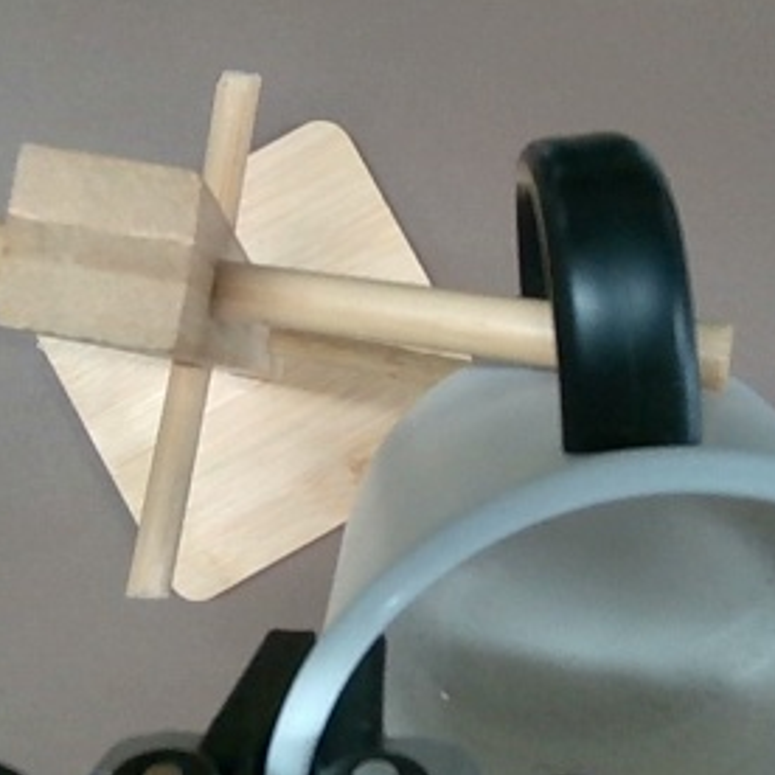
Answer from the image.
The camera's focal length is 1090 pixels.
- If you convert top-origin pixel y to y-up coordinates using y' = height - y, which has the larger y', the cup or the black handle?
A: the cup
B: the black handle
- B
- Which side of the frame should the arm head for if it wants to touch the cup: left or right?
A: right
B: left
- A
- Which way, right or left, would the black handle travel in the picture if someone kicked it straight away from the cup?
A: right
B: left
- B
